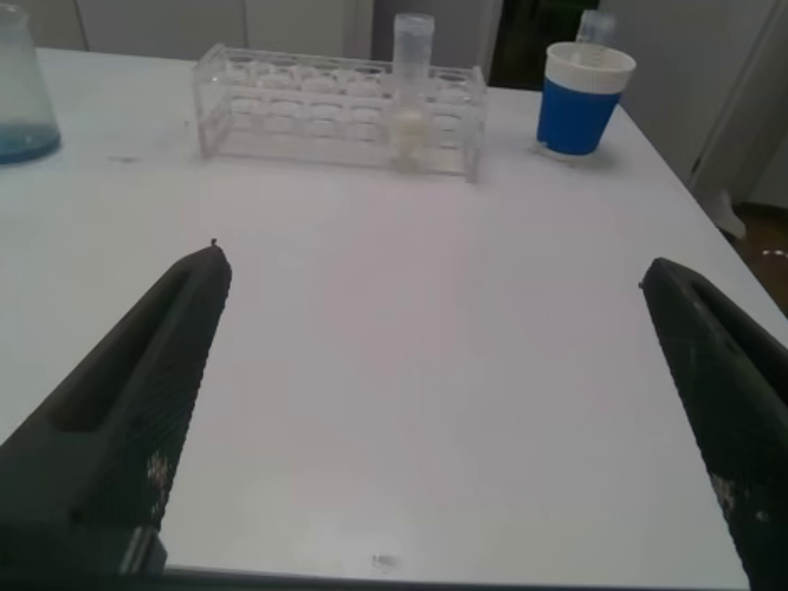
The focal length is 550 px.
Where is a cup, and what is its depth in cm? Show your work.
Location: (590, 69)
Endpoints: (578, 156), (593, 44)
Apparent span = √((593 − 578)² + (156 − 44)²) = 113 px
Physical span ≈ 9.9 cm
Distance = focal length × physical span ÷ apparent span = 550 × 9.9 ÷ 113 = 48.2 cm
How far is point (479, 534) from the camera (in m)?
0.234
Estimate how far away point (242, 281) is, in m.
0.349
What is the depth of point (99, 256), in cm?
35.7
